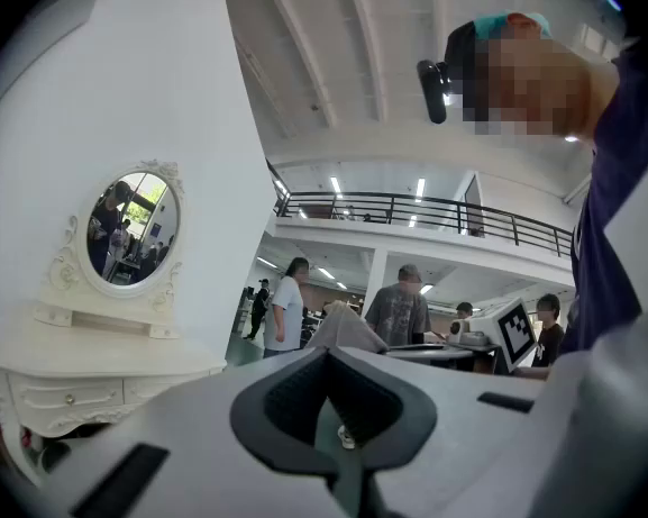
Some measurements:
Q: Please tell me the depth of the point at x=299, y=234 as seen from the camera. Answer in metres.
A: 3.60
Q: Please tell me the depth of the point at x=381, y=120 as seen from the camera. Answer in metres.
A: 3.82
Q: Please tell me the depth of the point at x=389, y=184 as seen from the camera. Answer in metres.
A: 5.07
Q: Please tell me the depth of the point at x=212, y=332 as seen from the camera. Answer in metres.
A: 1.07
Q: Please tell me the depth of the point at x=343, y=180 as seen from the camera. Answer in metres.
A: 5.50
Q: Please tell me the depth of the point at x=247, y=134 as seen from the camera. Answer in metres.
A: 1.10
